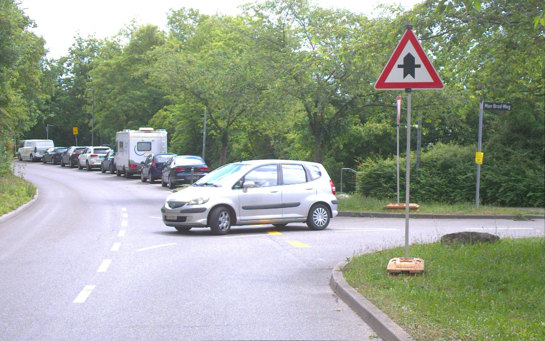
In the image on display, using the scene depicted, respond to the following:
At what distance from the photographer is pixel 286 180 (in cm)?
2057

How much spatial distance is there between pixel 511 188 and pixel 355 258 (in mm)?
14221

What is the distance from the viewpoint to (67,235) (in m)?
19.3

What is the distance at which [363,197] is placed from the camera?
31.7m

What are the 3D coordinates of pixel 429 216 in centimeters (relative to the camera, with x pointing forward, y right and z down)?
(2443, 399, 123)

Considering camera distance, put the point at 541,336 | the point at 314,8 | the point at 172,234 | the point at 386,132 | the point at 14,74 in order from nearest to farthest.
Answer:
1. the point at 541,336
2. the point at 172,234
3. the point at 314,8
4. the point at 14,74
5. the point at 386,132

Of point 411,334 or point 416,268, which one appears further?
point 416,268

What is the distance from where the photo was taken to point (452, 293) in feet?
31.3

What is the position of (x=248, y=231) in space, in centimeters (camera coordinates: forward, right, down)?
(2091, -47, 137)

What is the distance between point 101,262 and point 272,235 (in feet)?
18.5

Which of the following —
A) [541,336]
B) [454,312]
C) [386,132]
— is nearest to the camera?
[541,336]

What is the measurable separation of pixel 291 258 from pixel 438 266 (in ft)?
9.64

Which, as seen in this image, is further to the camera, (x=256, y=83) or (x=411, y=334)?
(x=256, y=83)

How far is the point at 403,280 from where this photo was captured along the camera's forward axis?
1102 centimetres

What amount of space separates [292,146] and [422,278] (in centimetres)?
3286

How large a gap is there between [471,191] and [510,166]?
1.37 meters

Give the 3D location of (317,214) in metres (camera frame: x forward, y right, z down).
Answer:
(20.55, 1.00, 1.01)

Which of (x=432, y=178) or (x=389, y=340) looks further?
(x=432, y=178)

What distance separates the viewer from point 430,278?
10978mm

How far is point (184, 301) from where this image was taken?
10.5 metres

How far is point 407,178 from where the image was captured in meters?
30.5

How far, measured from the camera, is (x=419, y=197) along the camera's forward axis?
29.8 metres

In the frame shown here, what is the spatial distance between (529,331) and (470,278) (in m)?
3.27
